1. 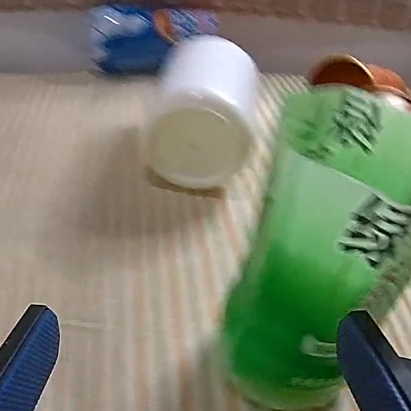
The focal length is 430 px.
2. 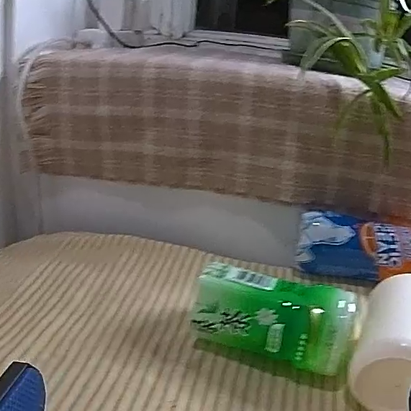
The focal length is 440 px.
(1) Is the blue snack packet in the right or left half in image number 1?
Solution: left
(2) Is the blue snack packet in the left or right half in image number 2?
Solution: right
